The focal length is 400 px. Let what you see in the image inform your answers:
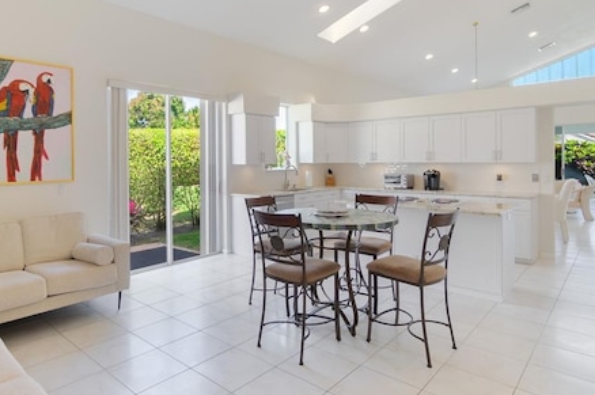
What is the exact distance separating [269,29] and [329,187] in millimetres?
2941

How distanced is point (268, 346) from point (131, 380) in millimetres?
1001

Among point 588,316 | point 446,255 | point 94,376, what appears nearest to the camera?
point 94,376

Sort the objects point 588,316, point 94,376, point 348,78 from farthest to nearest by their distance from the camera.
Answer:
point 348,78
point 588,316
point 94,376

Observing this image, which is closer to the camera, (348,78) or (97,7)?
(97,7)

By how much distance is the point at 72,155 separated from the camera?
159 inches

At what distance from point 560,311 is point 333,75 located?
553 centimetres

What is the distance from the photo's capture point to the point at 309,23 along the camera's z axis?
5733mm

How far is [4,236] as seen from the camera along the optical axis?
131 inches

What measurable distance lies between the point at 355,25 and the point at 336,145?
214 centimetres

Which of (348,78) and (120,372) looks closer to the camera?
(120,372)

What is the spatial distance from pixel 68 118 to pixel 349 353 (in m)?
3.55

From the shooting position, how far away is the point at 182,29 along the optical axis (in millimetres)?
4979

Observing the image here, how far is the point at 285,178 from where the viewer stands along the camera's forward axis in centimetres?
702

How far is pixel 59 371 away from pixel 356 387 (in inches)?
77.1

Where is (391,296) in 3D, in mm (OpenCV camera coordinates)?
(934, 992, 4311)

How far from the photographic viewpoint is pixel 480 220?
4320 millimetres

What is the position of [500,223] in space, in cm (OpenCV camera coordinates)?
(196, 23, 420)

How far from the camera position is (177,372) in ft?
8.88

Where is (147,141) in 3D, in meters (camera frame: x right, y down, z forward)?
(-2.03, -0.75, 5.10)

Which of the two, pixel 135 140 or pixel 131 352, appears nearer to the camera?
pixel 131 352

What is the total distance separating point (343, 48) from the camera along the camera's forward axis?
6939 millimetres

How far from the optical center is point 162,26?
474 centimetres
